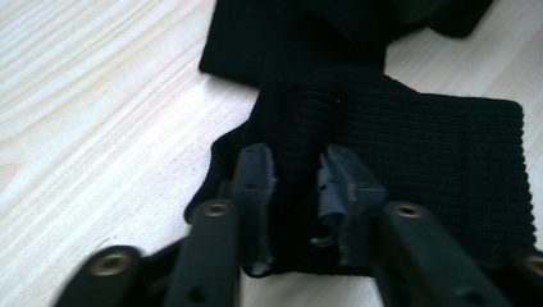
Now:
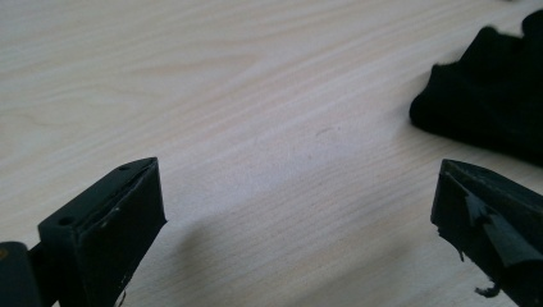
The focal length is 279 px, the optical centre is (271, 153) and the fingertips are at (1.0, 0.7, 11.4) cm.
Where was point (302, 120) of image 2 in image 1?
[75, 239]
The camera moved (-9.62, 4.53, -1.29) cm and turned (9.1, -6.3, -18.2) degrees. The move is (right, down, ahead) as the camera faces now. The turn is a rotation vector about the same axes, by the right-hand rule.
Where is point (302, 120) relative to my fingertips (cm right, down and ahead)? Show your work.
In image 1: (75, 239)
Lens distortion: small
Without the rotation = (75, 239) rotated by (-9.1, 6.3, 18.2) degrees = (87, 220)
Disparity in x = 87 - 302 = -215 px
Pixels from centre = 87 - 271 = -184 px
Depth = (focal length * move right - pixels from centre * move ahead) / disparity = (279 * (-9.62) - (-184) * (-1.29)) / (-215) = (-2683.98 - 237.36) / (-215) = -2921.34 / (-215) = 13.6 cm
Right of the camera = (x - centre x) * depth / focal length = (302 - 271) * 13.6 / 279 = 1.5 cm
Down from the camera = (y - centre y) * depth / focal length = (120 - 153) * 13.6 / 279 = -1.6 cm
From the fingertips = (right, down, depth) - fingertips = (1.5, -1.6, 13.6) - (1.0, 0.7, 11.4) = (0.5, -2.3, 2.2) cm
Between the fingers? no
